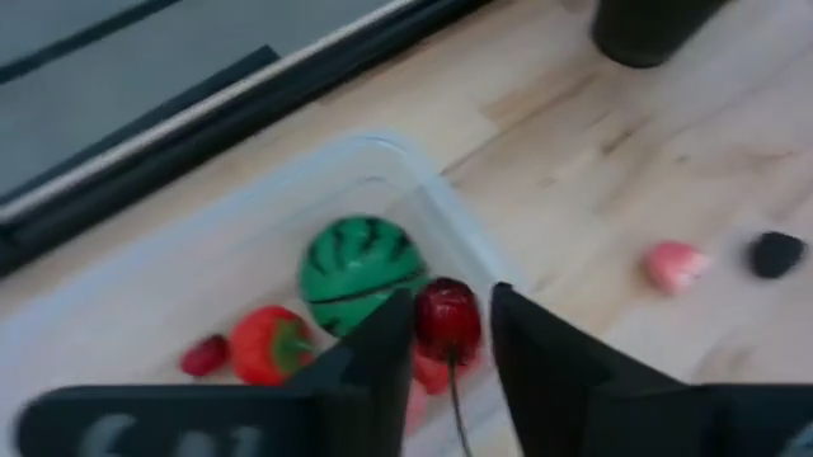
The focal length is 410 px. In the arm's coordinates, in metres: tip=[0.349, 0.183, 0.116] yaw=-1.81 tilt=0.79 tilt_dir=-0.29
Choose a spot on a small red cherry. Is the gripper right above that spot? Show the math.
Small red cherry: at (447, 317)
Spot straight below the gripper: (448, 303)
Error right in the picture ≈ -0.001 m
Error up in the picture ≈ -0.004 m
Picture right, in the arm's axes = (cos(yaw), sin(yaw)) = (cos(-1.81), sin(-1.81)) = (-0.237, -0.972)
Picture up, in the arm's axes = (-sin(yaw), cos(yaw)) = (0.972, -0.237)
Move = error right · picture right + error up · picture up = -0.001 · (-0.237, -0.972) + (-0.004) · (0.972, -0.237) = (-0.004, 0.002) m
New position = tip + move = (0.349, 0.183) + (-0.004, 0.002) = (0.345, 0.185) m
Length of the move = √((-0.004)² + 0.002²) = 0.004 m
Lined up (within 0.02 m)? 0.004 < 0.02, so yes
